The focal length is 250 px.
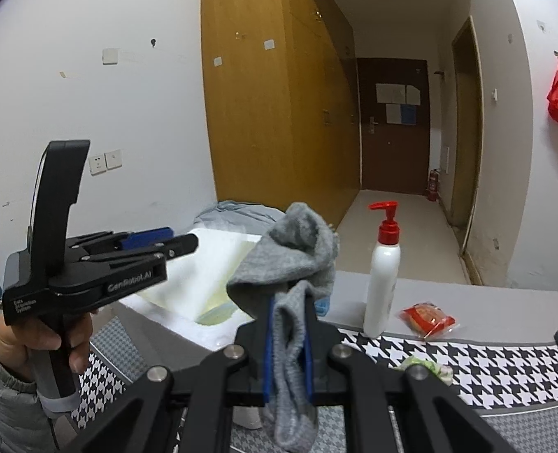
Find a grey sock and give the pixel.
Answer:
(290, 353)

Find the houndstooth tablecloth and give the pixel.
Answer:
[492,369]

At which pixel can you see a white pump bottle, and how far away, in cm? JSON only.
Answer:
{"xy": [383, 279], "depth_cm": 29.5}

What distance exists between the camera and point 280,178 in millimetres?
1464

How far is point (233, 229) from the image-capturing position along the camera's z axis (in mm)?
1361

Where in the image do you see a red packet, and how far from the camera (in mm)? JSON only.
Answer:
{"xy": [428, 320], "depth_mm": 318}

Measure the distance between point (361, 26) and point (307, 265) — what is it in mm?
4146

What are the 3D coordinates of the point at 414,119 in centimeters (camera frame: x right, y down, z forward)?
(191.5, -155.5, 300.7)

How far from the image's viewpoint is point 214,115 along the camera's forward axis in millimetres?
1481

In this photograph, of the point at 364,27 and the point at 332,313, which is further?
the point at 364,27

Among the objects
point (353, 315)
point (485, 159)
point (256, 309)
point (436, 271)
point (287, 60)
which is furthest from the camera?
point (436, 271)

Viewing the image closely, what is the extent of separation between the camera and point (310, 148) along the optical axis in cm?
161.6

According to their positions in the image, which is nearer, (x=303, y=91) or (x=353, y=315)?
(x=353, y=315)

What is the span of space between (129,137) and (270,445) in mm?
1302

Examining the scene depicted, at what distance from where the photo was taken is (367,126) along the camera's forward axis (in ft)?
11.042

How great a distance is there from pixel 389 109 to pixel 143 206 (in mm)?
3391

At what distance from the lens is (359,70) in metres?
3.059

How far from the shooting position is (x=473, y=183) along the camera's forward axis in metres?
2.038

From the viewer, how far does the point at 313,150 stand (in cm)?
167.7

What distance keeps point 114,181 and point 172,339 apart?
112.1 cm

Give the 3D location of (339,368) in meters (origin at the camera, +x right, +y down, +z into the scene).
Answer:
(0.019, 0.044, 0.067)
